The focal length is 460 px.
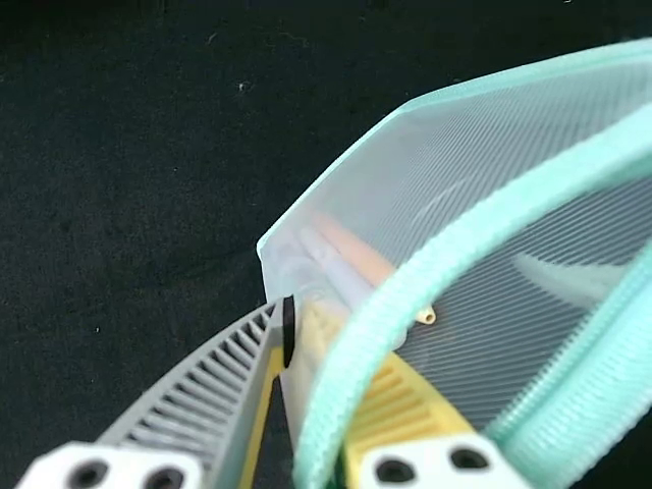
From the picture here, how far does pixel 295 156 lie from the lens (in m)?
0.25

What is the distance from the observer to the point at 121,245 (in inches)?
10.02

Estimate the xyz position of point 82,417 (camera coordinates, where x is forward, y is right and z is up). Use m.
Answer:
(0.249, -0.125, -0.096)

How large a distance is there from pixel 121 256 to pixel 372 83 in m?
0.17

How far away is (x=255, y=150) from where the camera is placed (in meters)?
0.25

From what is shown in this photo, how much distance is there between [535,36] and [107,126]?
0.770 ft

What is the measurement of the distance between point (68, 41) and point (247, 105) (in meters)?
0.11

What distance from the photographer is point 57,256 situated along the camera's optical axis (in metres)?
0.26

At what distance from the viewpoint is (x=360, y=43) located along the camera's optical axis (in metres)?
0.25

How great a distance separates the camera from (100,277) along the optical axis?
254mm

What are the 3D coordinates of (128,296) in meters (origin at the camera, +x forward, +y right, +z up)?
(0.252, -0.101, -0.032)

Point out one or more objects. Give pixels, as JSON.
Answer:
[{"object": "thick woven zip band", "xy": [408, 306]}]

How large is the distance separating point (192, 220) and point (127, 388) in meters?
0.10

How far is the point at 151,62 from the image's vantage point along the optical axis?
0.856 ft

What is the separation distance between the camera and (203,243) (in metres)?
0.25
